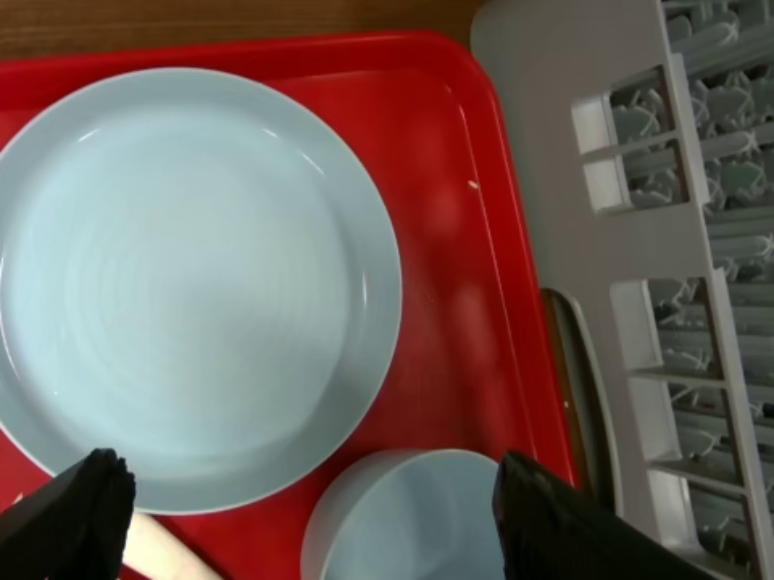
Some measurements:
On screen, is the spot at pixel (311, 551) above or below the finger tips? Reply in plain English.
The spot at pixel (311, 551) appears below the finger tips in the picture.
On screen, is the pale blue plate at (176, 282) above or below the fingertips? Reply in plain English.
In the picture, the pale blue plate at (176, 282) is above the fingertips.
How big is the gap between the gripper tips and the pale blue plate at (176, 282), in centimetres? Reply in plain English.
Straight-line range from the fingertips to the pale blue plate at (176, 282): 15 centimetres.
